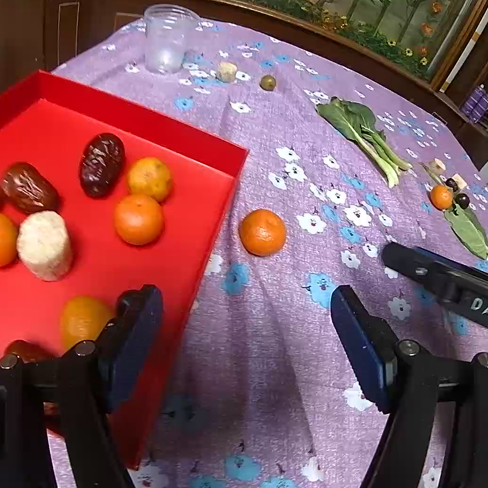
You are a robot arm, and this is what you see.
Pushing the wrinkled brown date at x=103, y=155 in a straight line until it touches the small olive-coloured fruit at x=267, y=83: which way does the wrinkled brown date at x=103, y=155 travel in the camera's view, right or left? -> right
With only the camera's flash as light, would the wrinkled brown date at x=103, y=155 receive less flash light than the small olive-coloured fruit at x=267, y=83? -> no
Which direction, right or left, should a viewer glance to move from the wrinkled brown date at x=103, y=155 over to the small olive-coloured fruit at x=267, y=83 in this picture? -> right
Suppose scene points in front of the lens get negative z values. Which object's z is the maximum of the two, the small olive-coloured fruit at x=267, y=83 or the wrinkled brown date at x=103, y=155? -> the wrinkled brown date
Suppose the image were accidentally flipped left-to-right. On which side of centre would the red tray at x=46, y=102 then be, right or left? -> right
